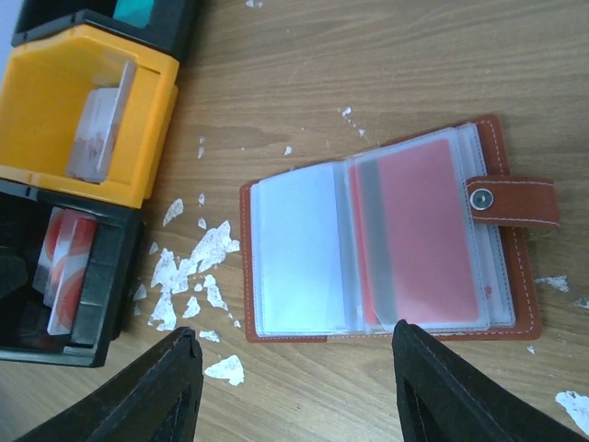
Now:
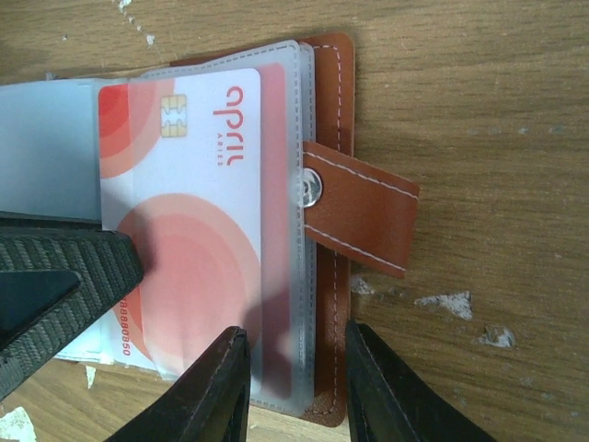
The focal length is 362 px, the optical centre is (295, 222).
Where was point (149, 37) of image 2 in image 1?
[361, 130]
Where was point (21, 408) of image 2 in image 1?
[235, 356]
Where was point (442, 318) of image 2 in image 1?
[548, 290]
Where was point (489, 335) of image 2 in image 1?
[579, 300]
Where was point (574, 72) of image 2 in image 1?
out of view
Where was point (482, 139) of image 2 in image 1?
[570, 190]
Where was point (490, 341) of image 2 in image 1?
[580, 303]
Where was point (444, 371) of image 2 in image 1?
[550, 322]
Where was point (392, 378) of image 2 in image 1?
on the gripper
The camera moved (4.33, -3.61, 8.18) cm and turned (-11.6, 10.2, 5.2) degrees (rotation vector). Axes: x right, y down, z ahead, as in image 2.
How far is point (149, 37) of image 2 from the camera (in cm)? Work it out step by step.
Same point in image 1: (361, 130)
Lens distortion: small
Without the rotation = (361, 130) rotated by (11.6, -10.2, -5.2) degrees = (286, 45)
Parallax in x = 286 - 149 = 137 px
Pixels from centre = 286 - 295 = -9 px
Depth = (focal length * move right - pixels from centre * move ahead) / parallax = (362 * 4.33 - (-9) * 8.18) / 137 = (1567.46 - (-73.62)) / 137 = 1641.08 / 137 = 12.0 cm
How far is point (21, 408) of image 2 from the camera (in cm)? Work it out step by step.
Same point in image 1: (235, 356)
Lens distortion: small
Without the rotation = (235, 356) rotated by (11.6, -10.2, -5.2) degrees = (180, 289)
Parallax in x = 180 - 21 = 159 px
Pixels from centre = 180 - 295 = -115 px
Depth = (focal length * move right - pixels from centre * move ahead) / parallax = (362 * 4.33 - (-115) * 8.18) / 159 = (1567.46 - (-940.7)) / 159 = 2508.16 / 159 = 15.8 cm
